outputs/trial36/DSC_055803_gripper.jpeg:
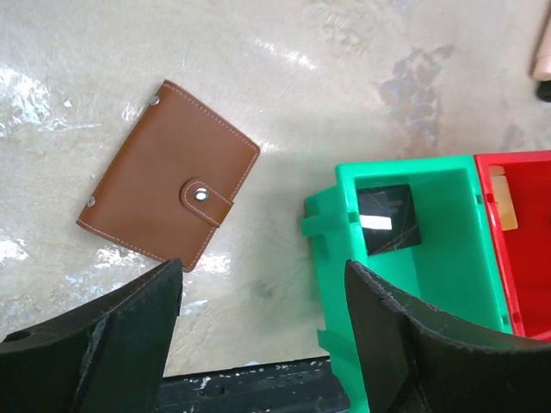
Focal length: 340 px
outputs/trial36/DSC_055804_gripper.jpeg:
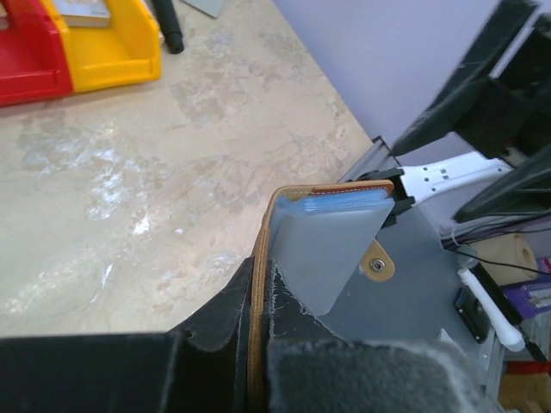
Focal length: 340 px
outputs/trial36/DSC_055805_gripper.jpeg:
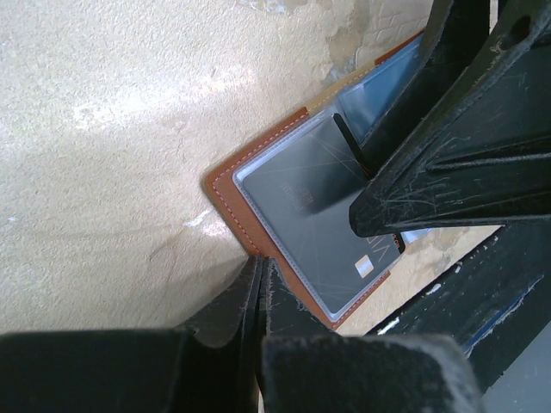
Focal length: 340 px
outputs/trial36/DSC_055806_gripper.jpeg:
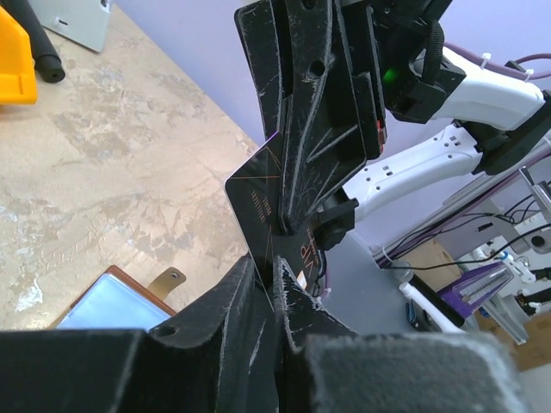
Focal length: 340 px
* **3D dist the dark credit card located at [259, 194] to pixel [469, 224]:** 78.5 cm.
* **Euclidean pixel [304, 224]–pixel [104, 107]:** 42.0 cm.
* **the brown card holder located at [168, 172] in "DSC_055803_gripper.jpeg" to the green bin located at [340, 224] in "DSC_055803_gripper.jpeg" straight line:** 11.6 cm.
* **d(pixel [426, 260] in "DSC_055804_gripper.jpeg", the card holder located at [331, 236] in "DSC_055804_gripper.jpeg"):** 66.9 cm.
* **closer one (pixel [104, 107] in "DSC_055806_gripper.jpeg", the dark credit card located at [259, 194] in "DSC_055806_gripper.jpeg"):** The dark credit card located at [259, 194] in "DSC_055806_gripper.jpeg".
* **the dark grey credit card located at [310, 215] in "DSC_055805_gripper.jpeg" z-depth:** 15.5 cm.
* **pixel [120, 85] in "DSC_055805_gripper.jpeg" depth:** 11.7 cm.
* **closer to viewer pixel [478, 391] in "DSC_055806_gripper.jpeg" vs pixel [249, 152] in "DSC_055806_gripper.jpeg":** Pixel [478, 391] in "DSC_055806_gripper.jpeg".
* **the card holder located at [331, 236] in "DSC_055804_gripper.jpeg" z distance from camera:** 15.7 cm.
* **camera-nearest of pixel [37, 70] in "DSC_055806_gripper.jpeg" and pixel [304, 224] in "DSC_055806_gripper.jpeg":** Pixel [304, 224] in "DSC_055806_gripper.jpeg".
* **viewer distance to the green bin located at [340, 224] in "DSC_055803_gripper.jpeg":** 22.3 cm.
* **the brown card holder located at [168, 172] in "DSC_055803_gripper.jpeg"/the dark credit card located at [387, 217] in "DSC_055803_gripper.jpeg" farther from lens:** The dark credit card.
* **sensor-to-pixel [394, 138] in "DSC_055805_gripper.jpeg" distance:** 15.0 cm.
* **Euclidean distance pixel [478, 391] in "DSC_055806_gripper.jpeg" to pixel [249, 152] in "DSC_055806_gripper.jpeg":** 69.2 cm.
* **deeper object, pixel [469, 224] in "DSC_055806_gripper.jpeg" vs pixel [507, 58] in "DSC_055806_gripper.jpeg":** Pixel [469, 224] in "DSC_055806_gripper.jpeg".
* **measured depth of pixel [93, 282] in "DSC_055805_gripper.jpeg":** 12.0 cm.
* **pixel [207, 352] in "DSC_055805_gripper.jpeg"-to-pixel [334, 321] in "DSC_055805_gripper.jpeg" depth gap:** 12.9 cm.
